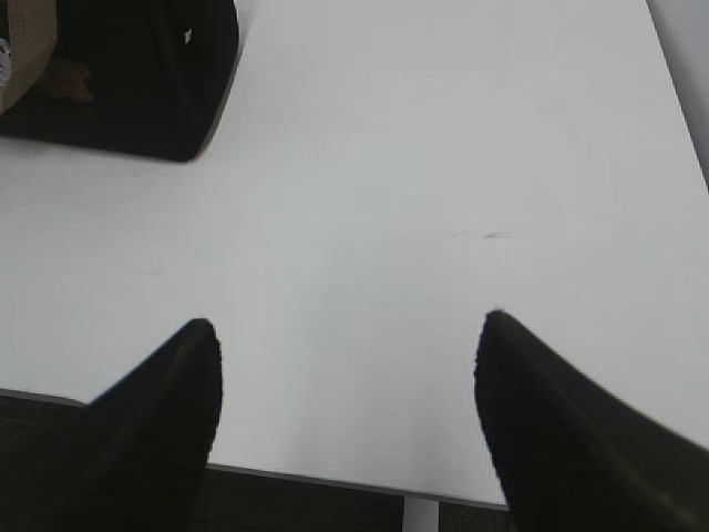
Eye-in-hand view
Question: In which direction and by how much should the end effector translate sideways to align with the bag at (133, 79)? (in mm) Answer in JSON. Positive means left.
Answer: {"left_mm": 141}

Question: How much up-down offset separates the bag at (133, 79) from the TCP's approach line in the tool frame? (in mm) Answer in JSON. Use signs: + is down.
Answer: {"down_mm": -23}

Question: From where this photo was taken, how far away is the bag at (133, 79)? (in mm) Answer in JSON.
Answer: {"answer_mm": 368}

